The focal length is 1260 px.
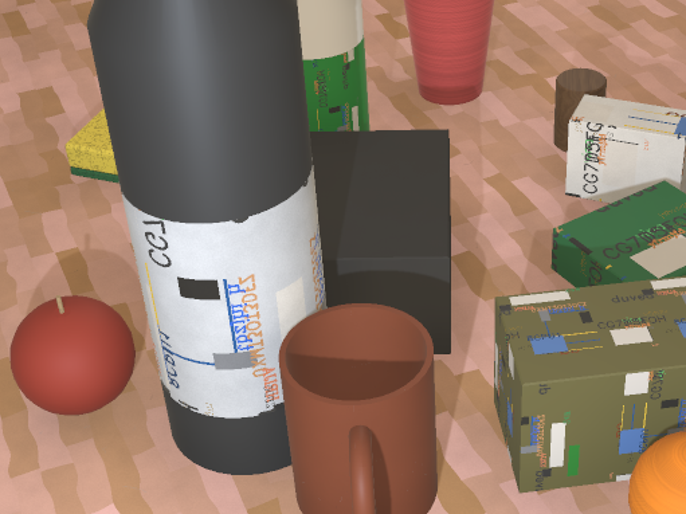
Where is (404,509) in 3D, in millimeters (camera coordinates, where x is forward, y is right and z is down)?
(590, 29, 118)

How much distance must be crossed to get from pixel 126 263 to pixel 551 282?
261 millimetres

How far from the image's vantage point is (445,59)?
0.892 metres

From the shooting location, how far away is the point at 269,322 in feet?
1.911

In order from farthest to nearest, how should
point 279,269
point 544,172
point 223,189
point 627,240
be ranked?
point 544,172, point 627,240, point 279,269, point 223,189

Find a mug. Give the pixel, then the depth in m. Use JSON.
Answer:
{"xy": [361, 430], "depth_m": 0.546}

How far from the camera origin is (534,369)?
0.577 metres

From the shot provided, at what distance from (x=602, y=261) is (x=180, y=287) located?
0.259 metres

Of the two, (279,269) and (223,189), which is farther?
(279,269)

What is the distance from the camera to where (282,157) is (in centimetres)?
54.2

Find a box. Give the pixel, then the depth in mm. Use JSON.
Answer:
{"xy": [630, 375], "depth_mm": 572}

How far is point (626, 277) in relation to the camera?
694mm

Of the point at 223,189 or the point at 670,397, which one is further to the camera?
the point at 670,397

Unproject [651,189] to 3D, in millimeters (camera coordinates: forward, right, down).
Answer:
(761, 188, -41)

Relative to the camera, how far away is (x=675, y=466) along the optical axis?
54.8 centimetres

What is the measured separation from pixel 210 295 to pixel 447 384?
0.169 metres

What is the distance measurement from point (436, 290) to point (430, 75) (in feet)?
0.913

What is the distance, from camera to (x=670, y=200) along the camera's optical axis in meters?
0.750

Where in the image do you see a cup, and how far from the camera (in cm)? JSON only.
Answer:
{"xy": [449, 26], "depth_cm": 87.3}

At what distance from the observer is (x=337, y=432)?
55.5cm
